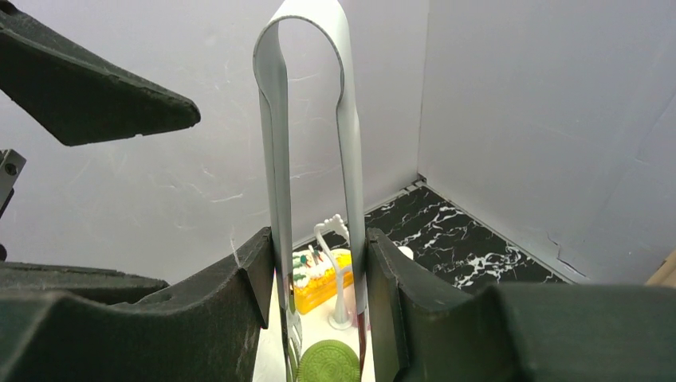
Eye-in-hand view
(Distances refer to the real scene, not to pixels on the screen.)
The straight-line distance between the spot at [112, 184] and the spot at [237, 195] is 20.0 cm.
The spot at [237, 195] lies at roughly 64.4 cm from the camera.
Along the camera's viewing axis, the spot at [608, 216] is 54.8 cm out.
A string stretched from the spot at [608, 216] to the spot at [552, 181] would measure 9.9 cm.
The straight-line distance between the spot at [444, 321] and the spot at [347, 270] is 27.6 cm.
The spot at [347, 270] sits 31.9 cm from the camera.
